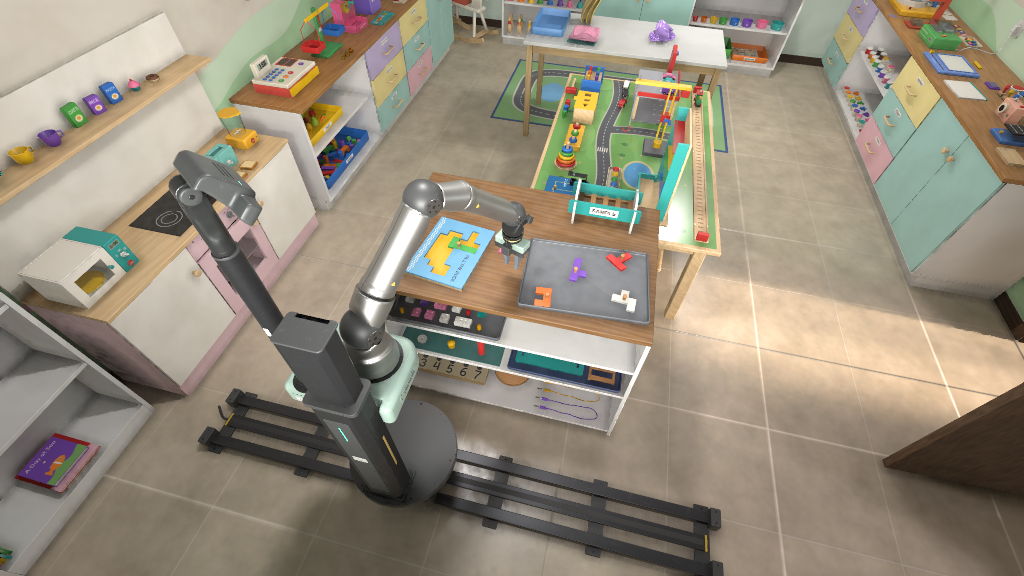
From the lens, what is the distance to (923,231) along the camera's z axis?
2610mm

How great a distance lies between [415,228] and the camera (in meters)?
1.122

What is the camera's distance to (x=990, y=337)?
2492mm

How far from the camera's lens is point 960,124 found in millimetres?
2494

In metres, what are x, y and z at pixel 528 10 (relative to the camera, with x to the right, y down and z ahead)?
(0.170, -2.861, 4.747)

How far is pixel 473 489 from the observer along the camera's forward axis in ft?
6.284

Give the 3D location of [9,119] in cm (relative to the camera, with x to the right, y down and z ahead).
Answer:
(-176.2, -59.1, 161.5)

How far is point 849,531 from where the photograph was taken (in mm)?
1866

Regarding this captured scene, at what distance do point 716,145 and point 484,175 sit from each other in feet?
6.064

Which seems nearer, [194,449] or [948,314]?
[194,449]

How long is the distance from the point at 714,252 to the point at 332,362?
5.573ft

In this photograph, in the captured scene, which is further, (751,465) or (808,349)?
(808,349)

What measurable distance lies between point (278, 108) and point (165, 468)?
6.026 feet

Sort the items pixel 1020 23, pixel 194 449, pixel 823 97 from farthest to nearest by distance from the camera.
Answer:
1. pixel 823 97
2. pixel 1020 23
3. pixel 194 449

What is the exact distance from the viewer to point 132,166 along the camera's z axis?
207.2 centimetres

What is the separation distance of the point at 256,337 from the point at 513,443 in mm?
1446

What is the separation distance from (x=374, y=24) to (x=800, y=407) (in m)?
3.489

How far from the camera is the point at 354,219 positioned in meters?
2.986

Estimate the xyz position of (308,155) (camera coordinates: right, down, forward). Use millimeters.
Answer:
(-1196, -779, 2705)

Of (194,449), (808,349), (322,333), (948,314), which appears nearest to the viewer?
(322,333)

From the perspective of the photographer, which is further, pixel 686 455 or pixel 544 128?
pixel 544 128

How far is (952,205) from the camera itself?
95.97 inches

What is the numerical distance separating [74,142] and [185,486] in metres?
1.421
